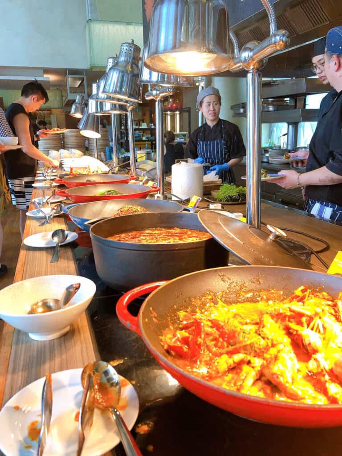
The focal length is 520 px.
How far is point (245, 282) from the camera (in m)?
1.189
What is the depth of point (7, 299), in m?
1.204
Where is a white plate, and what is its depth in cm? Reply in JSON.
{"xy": [46, 239], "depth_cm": 174.4}
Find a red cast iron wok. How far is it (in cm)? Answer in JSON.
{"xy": [96, 189], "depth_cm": 235.3}
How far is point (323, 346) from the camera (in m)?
1.012
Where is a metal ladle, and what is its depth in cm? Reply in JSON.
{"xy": [55, 302], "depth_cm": 122.2}
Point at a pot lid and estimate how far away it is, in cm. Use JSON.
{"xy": [250, 241], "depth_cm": 127.3}
